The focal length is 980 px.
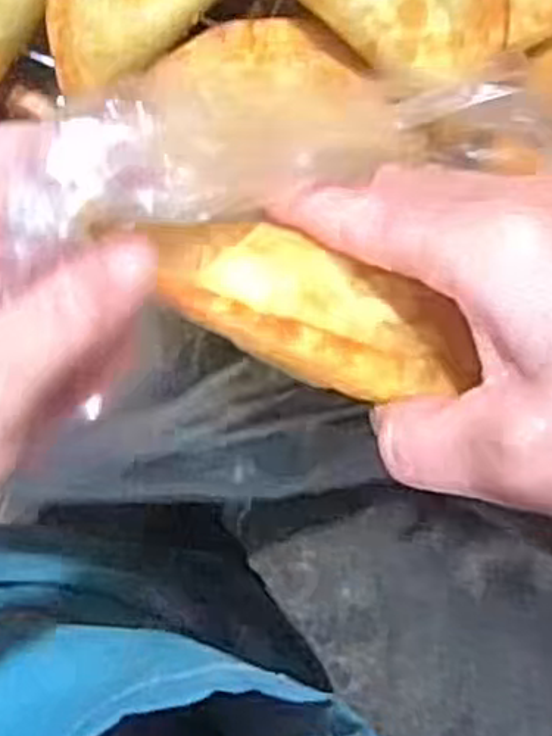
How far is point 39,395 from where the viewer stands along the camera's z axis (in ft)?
0.698

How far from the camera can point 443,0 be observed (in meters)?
0.327

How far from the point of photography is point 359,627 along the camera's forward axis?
0.310 meters

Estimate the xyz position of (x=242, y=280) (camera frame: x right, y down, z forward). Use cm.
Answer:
(-0.9, -2.4, 25.9)

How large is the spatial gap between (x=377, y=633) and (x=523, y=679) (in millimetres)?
40

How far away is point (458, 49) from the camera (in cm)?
33.6

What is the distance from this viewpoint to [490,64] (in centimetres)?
34.6

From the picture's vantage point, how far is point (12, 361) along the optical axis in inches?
8.12

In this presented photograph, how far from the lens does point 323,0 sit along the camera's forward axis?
0.322 m

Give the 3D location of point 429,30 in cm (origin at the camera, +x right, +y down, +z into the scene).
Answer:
(5.1, -11.5, 32.6)

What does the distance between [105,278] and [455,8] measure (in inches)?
6.99

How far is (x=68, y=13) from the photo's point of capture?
32.3cm

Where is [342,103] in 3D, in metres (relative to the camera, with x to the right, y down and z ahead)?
(0.023, -0.091, 0.331)

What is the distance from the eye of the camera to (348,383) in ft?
0.818

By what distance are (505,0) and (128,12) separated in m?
0.133
